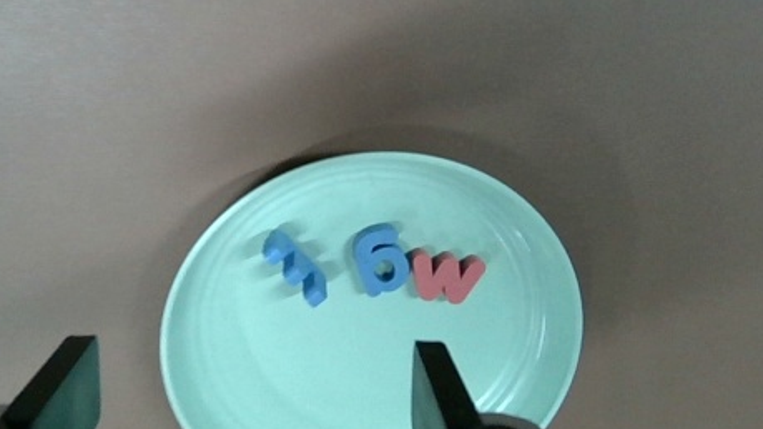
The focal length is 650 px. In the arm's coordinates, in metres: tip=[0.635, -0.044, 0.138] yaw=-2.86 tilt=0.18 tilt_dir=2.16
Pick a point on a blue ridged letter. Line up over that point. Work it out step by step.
Blue ridged letter: pixel (296, 263)
Spot straight below the gripper: (259, 205)
Gap right in the image: about 0.017 m
Gap up in the image: about -0.029 m
Image right, in the arm's axes = (cos(yaw), sin(yaw)) = (cos(-2.86), sin(-2.86)) = (-0.961, -0.278)
Image up, in the arm's axes = (-sin(yaw), cos(yaw)) = (0.278, -0.961)
Move = gap right * image right + gap up * image up = 0.017 * (-0.961, -0.278) + (-0.029) * (0.278, -0.961) = (-0.024, 0.023) m
Goal = tip + move = (0.635, -0.044) + (-0.024, 0.023) = (0.611, -0.021) m
Length of the move = sqrt((-0.024)^2 + 0.023^2) = 0.033 m
Lined up already (within 0.02 m)? 0.033 >= 0.02, so no
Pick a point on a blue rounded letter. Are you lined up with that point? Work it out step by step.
Blue rounded letter: pixel (383, 260)
Spot straight below the gripper: (259, 205)
Gap right in the image: about 0.058 m
Gap up in the image: about -0.032 m
Image right, in the arm's axes = (cos(yaw), sin(yaw)) = (cos(-2.86), sin(-2.86)) = (-0.961, -0.278)
Image up, in the arm's axes = (-sin(yaw), cos(yaw)) = (0.278, -0.961)
Move = gap right * image right + gap up * image up = 0.058 * (-0.961, -0.278) + (-0.032) * (0.278, -0.961) = (-0.065, 0.015) m
Goal = tip + move = (0.635, -0.044) + (-0.065, 0.015) = (0.570, -0.029) m
Length of the move = sqrt((-0.065)^2 + 0.015^2) = 0.067 m
Lined up (within 0.02 m)? 0.067 >= 0.02, so no
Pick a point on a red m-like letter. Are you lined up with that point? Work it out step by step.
Red m-like letter: pixel (446, 276)
Spot straight below the gripper: (259, 205)
Gap right in the image: about 0.089 m
Gap up in the image: about -0.042 m
Image right, in the arm's axes = (cos(yaw), sin(yaw)) = (cos(-2.86), sin(-2.86)) = (-0.961, -0.278)
Image up, in the arm's axes = (-sin(yaw), cos(yaw)) = (0.278, -0.961)
Move = gap right * image right + gap up * image up = 0.089 * (-0.961, -0.278) + (-0.042) * (0.278, -0.961) = (-0.097, 0.016) m
Goal = tip + move = (0.635, -0.044) + (-0.097, 0.016) = (0.538, -0.028) m
Length of the move = sqrt((-0.097)^2 + 0.016^2) = 0.098 m
Lined up (within 0.02 m)? 0.098 >= 0.02, so no
